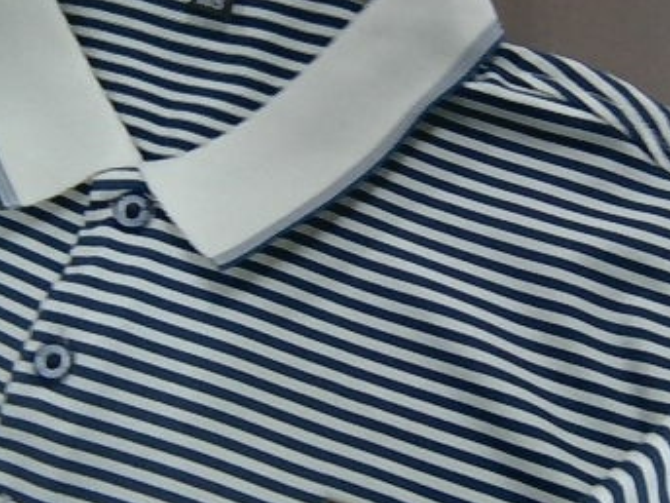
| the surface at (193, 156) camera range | 28.2 cm |
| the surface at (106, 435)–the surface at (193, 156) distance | 8.7 cm |
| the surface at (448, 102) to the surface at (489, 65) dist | 1.7 cm |
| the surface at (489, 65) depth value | 27.5 cm |
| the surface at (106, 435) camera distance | 25.6 cm |
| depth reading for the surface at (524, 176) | 26.2 cm |
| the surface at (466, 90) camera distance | 26.9 cm |
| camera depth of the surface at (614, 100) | 25.7 cm |
